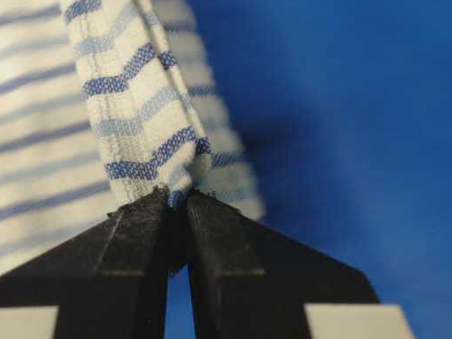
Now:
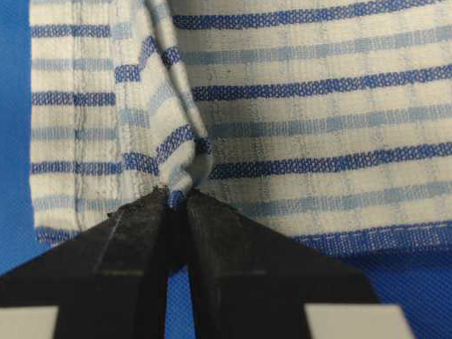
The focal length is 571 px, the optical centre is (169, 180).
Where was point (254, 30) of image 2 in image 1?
out of view
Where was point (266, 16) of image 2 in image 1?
out of view
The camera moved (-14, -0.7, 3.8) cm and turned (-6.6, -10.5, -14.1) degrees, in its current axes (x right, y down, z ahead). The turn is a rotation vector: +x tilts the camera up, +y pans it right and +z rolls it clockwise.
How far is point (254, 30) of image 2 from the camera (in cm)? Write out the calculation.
Same point in image 1: out of view, so can't triangulate
Depth: about 18.3 cm
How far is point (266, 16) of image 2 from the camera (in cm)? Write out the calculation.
Same point in image 1: out of view, so can't triangulate
Depth: about 18.3 cm
